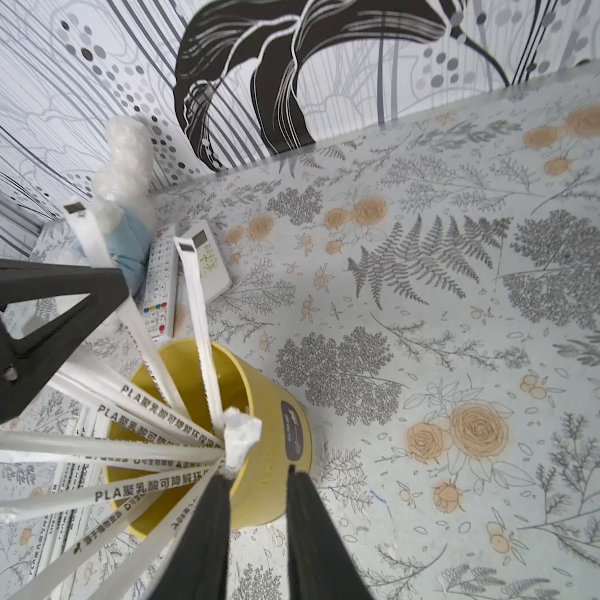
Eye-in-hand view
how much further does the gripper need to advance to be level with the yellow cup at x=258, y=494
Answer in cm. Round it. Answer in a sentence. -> To be level with the yellow cup at x=258, y=494, the gripper must still advance 6 centimetres.
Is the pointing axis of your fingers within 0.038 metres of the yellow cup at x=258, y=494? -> Nope.
